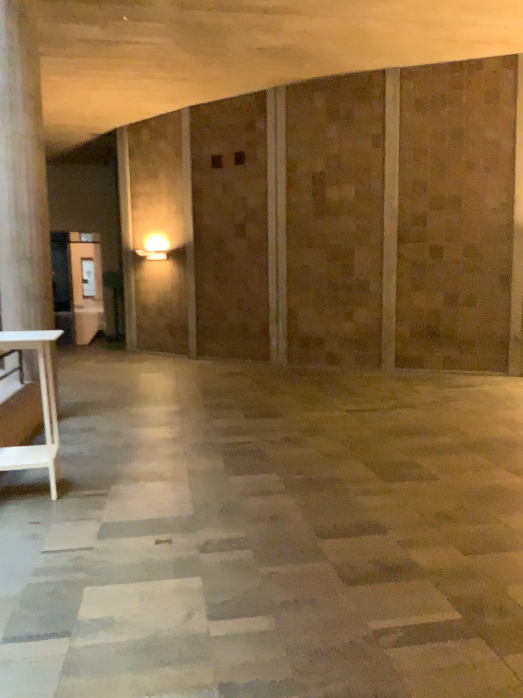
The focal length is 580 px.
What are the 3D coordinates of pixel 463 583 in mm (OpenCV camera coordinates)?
(1026, 1225, 2947)

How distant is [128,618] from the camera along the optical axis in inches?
106

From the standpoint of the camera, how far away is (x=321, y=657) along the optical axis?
2.40 metres

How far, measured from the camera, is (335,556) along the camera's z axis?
10.7 ft

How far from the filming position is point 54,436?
4.41 m

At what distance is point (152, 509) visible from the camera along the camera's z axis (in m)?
3.92

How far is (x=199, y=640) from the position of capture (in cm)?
253

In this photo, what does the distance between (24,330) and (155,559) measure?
6.74 feet

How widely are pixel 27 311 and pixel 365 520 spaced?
2838mm

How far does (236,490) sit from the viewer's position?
4.26m

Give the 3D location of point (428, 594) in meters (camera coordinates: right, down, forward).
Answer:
(0.82, 1.24, 2.86)

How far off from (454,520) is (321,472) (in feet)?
3.99

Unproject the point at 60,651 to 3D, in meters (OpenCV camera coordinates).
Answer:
(-0.85, 1.31, 2.46)

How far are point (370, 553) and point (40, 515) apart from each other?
2.15m

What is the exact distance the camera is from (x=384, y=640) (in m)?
2.51

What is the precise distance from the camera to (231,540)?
3484 millimetres
